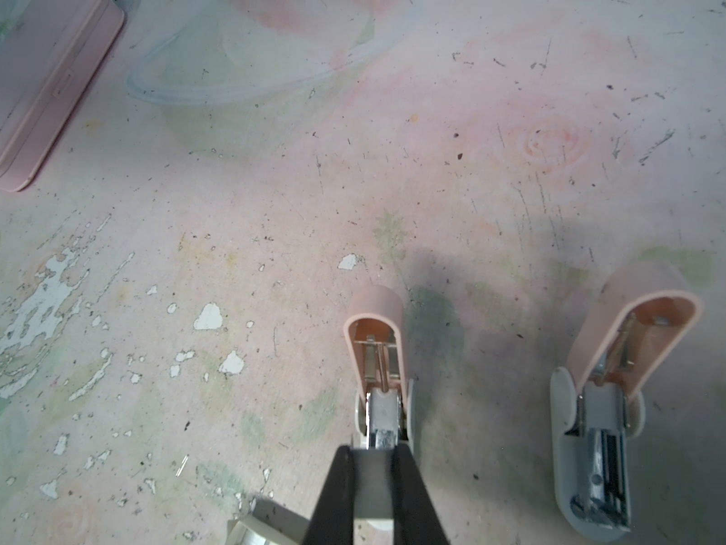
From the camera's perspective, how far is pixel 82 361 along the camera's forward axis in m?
0.220

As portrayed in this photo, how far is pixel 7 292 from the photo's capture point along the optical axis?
0.843 ft

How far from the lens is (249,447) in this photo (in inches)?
6.95

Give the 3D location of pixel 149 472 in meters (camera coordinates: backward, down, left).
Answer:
(-0.186, 0.114, 0.131)

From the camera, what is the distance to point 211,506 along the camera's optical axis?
0.172 metres

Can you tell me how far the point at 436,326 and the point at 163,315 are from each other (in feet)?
0.613

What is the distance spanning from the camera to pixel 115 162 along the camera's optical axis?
0.272 metres

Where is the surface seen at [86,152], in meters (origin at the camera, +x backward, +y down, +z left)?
(-0.285, -0.101, 0.248)

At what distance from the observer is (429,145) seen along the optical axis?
0.208 metres

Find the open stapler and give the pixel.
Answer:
[381,377]

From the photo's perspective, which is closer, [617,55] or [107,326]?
[617,55]

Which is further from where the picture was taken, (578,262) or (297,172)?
(297,172)

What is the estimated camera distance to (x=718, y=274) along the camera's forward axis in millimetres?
150

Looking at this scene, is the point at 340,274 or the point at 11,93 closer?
the point at 340,274

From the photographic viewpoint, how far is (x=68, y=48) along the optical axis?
0.293 m

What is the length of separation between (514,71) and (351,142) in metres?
0.118

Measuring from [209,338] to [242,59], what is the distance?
225mm

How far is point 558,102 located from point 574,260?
9.9 centimetres
